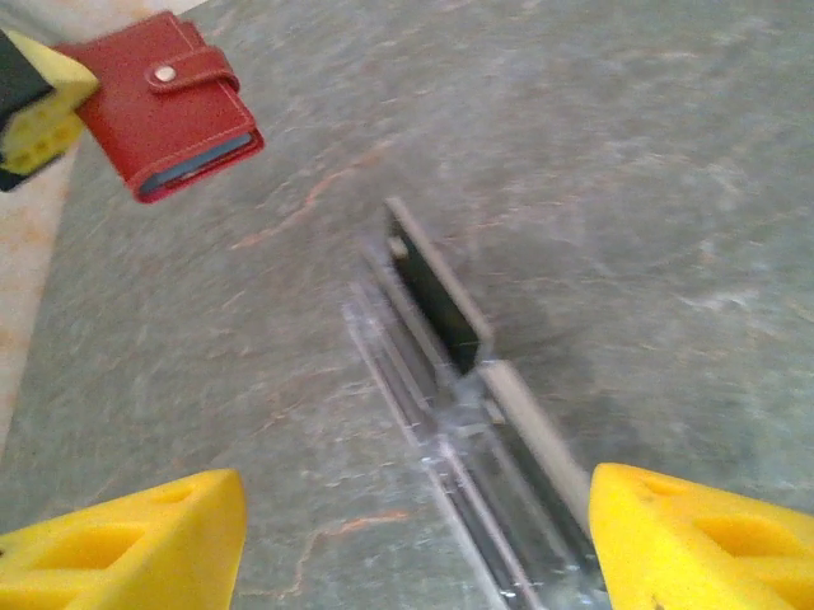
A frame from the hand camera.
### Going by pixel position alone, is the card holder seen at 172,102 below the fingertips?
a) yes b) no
b

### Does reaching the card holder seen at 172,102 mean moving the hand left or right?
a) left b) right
a

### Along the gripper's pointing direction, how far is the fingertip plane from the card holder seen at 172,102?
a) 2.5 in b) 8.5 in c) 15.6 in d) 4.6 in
b

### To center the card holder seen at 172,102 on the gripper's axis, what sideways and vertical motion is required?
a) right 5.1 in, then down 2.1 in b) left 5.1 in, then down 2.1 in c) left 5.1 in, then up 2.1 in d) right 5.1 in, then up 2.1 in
c

